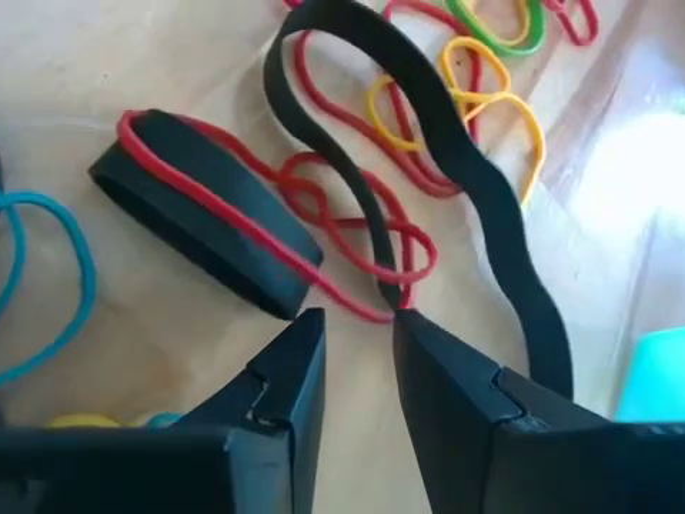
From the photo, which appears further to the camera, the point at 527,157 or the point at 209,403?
the point at 527,157

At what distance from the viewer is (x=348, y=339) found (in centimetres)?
13.0

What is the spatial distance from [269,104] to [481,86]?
95mm

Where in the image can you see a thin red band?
(350,230)

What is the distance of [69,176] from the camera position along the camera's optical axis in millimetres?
99

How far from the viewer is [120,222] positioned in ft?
0.34

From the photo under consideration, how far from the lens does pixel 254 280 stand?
10.5cm

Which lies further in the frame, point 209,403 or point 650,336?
point 650,336

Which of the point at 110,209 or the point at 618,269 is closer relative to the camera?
the point at 110,209

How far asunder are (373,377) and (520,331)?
6.7 centimetres

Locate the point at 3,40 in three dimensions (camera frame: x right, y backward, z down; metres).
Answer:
(-0.073, -0.097, -0.047)

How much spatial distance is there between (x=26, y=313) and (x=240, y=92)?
7.6cm

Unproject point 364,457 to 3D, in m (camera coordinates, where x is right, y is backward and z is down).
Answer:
(0.006, -0.126, 0.054)

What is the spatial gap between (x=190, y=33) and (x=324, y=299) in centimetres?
7.9

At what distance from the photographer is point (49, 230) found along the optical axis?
0.311 ft

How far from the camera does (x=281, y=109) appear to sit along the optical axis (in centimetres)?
12.5

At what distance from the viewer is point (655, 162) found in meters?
0.26

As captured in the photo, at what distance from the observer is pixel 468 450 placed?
0.07 m
